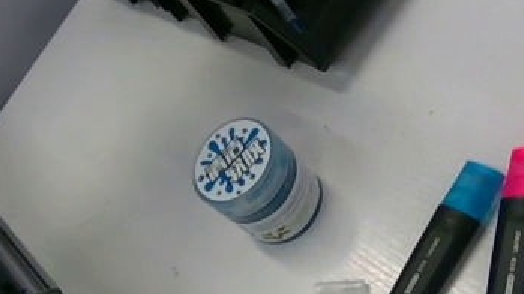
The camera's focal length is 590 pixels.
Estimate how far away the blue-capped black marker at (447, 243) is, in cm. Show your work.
Physical size: about 2.6 cm
Opposite edges: (425, 229), (463, 254)
Size in pixels = sqrt((463 - 425)^2 + (254 - 229)^2) = 45 px
Distance = focal length * physical size / size in pixels = 590 * 2.6 / 45 = 34.1 cm
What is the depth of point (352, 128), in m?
0.426
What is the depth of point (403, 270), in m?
0.352
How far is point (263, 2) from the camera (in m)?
0.524
